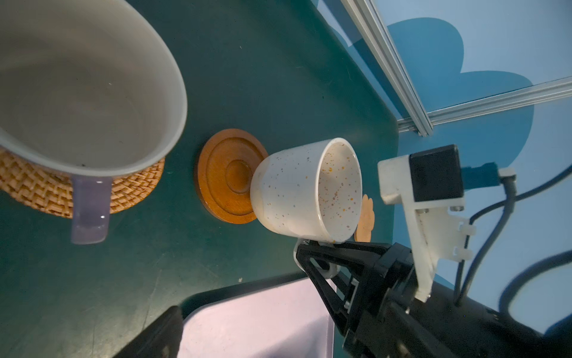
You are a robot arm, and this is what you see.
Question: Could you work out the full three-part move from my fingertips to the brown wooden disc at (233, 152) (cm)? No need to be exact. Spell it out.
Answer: left: six centimetres; up: three centimetres; forward: eighteen centimetres

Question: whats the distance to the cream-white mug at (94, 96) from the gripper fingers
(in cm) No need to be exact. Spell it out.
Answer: twenty centimetres

